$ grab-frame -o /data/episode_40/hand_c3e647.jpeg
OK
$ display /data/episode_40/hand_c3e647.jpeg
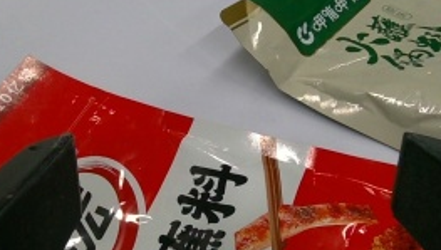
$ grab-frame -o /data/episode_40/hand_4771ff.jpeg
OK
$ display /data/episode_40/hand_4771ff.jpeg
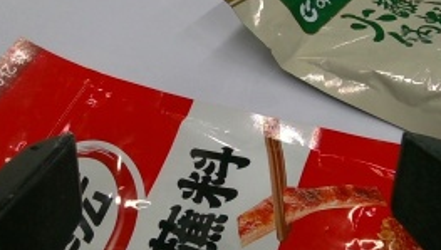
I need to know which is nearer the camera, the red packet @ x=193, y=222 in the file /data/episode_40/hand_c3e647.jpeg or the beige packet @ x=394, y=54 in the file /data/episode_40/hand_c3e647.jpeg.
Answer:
the red packet
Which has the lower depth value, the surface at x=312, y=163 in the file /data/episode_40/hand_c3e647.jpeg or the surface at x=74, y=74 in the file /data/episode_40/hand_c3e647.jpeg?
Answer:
the surface at x=312, y=163 in the file /data/episode_40/hand_c3e647.jpeg
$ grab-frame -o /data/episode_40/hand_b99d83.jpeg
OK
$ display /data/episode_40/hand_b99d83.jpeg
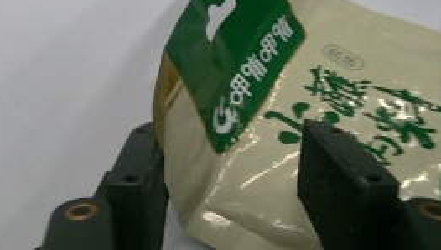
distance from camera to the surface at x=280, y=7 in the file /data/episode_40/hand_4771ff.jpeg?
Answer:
7.5 inches
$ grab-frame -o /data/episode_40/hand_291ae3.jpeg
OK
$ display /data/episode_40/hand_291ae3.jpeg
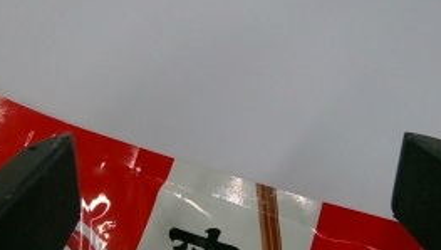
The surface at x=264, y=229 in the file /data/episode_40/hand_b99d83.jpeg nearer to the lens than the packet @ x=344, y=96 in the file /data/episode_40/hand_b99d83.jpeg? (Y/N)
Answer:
Y
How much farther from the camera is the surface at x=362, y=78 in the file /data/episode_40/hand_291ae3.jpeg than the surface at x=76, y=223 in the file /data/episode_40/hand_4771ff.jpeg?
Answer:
2.8 inches
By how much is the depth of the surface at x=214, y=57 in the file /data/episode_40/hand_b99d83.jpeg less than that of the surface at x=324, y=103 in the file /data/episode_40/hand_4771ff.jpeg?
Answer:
1.6 inches
